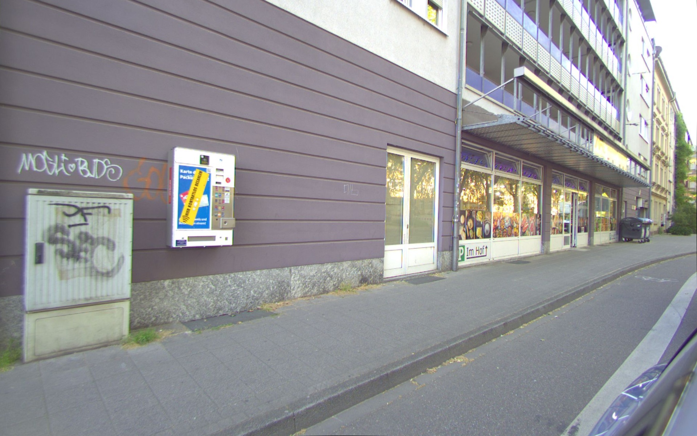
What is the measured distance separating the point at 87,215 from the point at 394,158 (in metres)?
5.09

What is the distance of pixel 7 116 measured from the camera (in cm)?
308

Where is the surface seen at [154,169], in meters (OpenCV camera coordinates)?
(-2.04, -0.46, 3.87)

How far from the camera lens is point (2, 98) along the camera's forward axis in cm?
306

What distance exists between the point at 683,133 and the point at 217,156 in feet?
196

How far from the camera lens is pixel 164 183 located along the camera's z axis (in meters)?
3.97

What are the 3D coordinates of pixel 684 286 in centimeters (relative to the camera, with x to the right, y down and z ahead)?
(768, 157, 812)

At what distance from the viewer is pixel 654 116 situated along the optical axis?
96.3 feet

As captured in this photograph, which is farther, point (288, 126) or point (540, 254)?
point (540, 254)

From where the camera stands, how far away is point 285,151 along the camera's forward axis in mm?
5050

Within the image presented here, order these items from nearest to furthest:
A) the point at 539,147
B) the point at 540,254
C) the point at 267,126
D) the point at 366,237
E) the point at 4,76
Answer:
the point at 4,76, the point at 267,126, the point at 366,237, the point at 539,147, the point at 540,254

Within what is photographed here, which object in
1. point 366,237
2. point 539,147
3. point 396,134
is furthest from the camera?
point 539,147

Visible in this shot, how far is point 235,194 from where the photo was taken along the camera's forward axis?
451 cm

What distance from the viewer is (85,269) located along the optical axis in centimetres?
322

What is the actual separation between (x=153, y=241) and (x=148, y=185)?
1.89 ft

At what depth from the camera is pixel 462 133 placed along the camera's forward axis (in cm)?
819

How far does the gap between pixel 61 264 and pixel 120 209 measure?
0.63 metres

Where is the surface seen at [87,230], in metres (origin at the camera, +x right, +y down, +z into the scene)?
(-2.28, 0.14, 3.21)

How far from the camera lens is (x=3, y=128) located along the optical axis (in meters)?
3.05

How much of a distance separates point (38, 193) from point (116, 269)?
87 centimetres

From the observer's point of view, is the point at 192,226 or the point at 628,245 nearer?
the point at 192,226

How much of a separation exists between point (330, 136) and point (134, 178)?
9.24ft

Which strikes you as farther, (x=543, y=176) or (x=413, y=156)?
(x=543, y=176)
